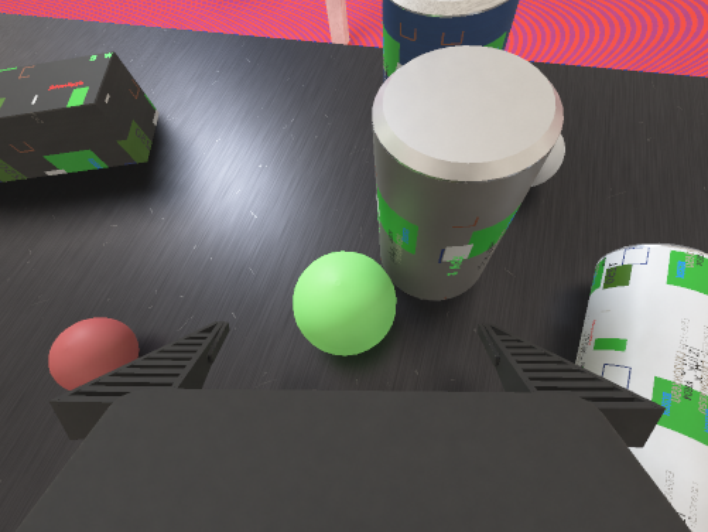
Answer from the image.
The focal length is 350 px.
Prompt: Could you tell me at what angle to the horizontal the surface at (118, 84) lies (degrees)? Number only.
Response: 90

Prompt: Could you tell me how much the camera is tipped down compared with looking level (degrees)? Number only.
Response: 64

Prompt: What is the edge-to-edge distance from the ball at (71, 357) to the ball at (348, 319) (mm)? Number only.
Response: 100

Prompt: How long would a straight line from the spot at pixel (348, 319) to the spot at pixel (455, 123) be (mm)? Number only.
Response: 95

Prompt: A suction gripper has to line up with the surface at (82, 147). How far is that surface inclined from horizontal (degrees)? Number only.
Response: 90

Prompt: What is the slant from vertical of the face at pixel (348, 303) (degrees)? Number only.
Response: 67

